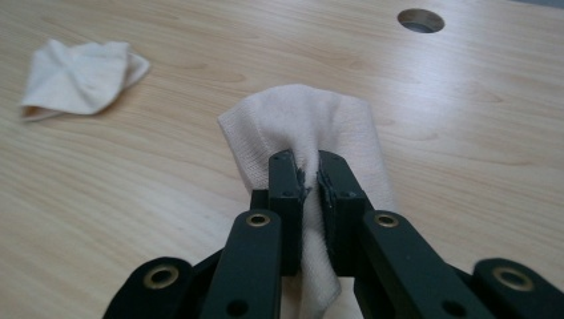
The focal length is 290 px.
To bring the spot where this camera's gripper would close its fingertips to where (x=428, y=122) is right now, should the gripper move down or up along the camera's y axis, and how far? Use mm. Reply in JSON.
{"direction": "up", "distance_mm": 37}

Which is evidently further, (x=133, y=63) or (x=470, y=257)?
(x=133, y=63)

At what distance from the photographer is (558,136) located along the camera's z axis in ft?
0.701

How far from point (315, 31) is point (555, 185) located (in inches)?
9.32

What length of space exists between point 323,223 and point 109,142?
0.196 metres

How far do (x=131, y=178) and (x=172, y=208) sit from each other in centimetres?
4.1

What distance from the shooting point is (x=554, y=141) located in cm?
21.1

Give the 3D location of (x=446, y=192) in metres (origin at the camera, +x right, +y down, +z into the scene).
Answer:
(0.109, 0.021, 0.190)

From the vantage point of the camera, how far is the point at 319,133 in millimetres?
111

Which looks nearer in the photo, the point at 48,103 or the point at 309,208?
the point at 309,208

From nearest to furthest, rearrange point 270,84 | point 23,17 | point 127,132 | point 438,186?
point 438,186 < point 127,132 < point 270,84 < point 23,17

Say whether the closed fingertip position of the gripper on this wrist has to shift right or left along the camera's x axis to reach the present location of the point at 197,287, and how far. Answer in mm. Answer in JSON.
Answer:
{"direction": "left", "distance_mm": 27}

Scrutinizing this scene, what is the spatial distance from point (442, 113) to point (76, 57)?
0.314m

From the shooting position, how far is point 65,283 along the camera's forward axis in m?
0.161

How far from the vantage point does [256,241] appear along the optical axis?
0.210ft

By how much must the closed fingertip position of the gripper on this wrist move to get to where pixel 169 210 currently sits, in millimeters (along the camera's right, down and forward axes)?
(-81, 24, 74)

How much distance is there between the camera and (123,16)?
32.3 centimetres

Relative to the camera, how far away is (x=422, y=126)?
0.729ft

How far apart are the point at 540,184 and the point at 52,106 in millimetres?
360

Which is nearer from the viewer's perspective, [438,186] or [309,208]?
[309,208]

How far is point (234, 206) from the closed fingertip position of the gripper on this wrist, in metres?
0.087

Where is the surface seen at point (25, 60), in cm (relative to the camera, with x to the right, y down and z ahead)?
(-24.9, -9.8, 28.0)

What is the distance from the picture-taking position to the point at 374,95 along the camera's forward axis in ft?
0.799

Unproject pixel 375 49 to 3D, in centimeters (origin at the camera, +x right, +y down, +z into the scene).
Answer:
(9.3, -10.8, 28.0)

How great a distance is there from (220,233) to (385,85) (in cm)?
18.3

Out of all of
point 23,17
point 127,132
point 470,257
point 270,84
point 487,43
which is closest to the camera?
point 470,257

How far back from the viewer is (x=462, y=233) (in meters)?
0.173
